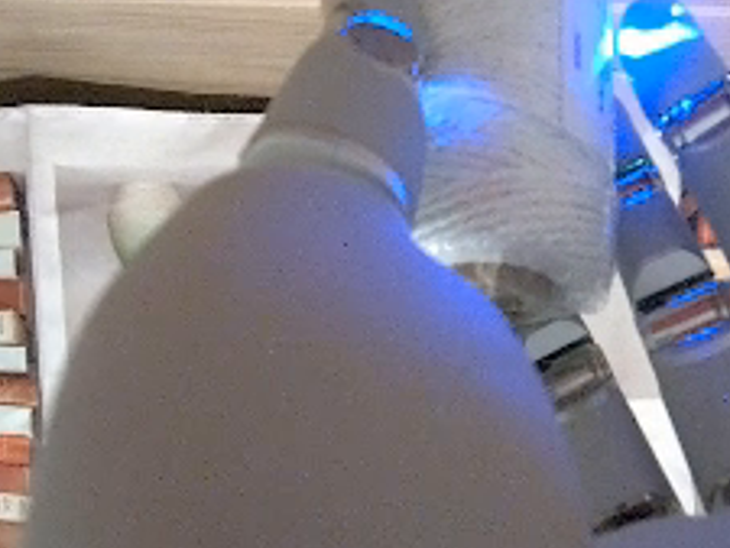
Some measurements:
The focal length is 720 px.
How far does pixel (x=241, y=85) sit from pixel (x=82, y=280) in cm? -> About 15.0 cm
I want to know how far pixel (x=219, y=30) is from pixel (x=108, y=118). In cm, please. -> About 11.5 cm
From this vantage point, how far off is pixel (x=219, y=30) in cm? -> About 39.6 cm
